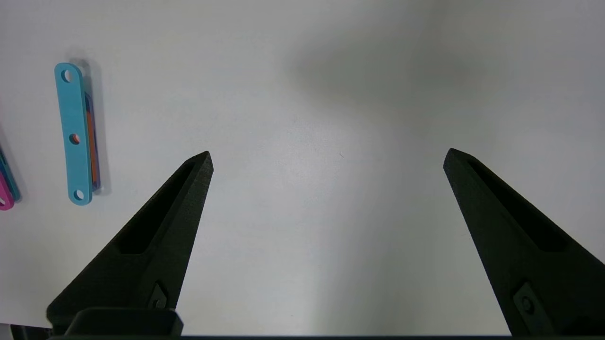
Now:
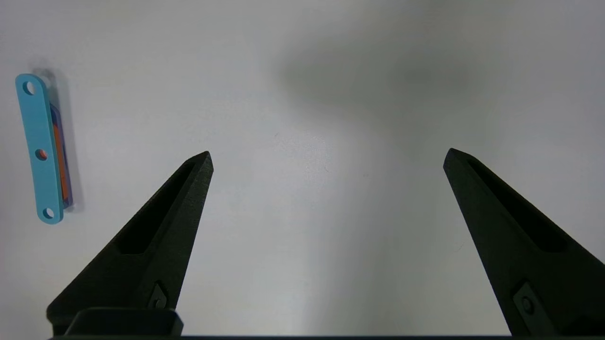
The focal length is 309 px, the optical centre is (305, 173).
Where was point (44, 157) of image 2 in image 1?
[77, 142]
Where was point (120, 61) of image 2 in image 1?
[150, 51]
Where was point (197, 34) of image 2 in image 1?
[222, 27]
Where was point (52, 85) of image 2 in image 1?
[86, 74]
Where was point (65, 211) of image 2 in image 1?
[93, 194]
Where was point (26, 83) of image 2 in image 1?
[64, 71]
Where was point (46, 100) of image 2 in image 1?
[81, 88]
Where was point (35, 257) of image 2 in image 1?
[64, 236]
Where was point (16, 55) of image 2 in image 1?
[56, 47]
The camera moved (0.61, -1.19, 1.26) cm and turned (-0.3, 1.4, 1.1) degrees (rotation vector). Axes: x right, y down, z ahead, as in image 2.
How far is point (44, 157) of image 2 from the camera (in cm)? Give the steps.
Same point in image 1: (77, 142)
Lens distortion: small
With the camera's turn undone = (77, 142) rotated by (0.3, -1.4, -1.1) degrees = (64, 144)
Disparity in x = 64 - 44 = 20 px
Pixels from centre = 64 - 305 = -241 px
Depth = (focal length · move right - pixels from centre · move ahead) / disparity = (309 · 0.61 - (-241) · 1.26) / 20 = (188.49 - (-303.66)) / 20 = 492.15 / 20 = 24.6 cm
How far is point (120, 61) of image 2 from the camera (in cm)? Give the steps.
Same point in image 1: (150, 51)
Lens distortion: small
With the camera's turn undone = (150, 51) rotated by (0.3, -1.4, -1.1) degrees = (138, 51)
Disparity in x = 138 - 120 = 18 px
Pixels from centre = 138 - 305 = -167 px
Depth = (focal length · move right - pixels from centre · move ahead) / disparity = (309 · 0.61 - (-167) · 1.26) / 18 = (188.49 - (-210.42)) / 18 = 398.91 / 18 = 22.2 cm
